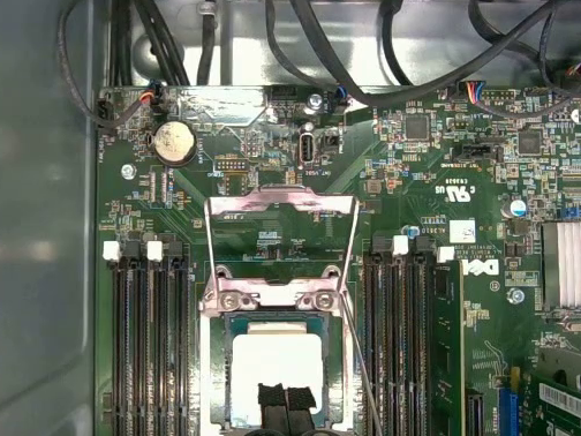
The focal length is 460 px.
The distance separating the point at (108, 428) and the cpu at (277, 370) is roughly 9.0 cm.
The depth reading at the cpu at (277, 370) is 21.7 cm.
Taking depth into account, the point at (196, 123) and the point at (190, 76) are 3.4 cm apart.
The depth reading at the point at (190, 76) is 24.9 cm.
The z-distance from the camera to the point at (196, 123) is 23.3 cm.
